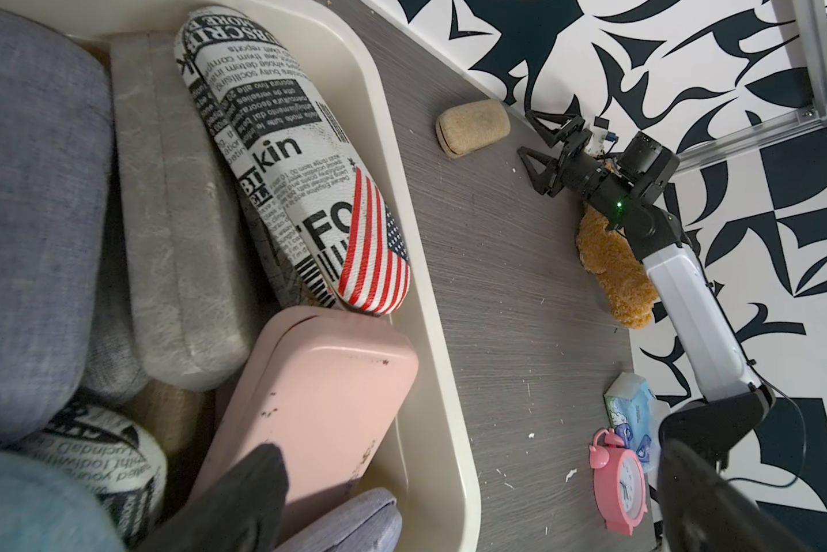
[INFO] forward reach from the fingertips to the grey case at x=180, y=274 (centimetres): 7.3
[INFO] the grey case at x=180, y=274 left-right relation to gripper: left
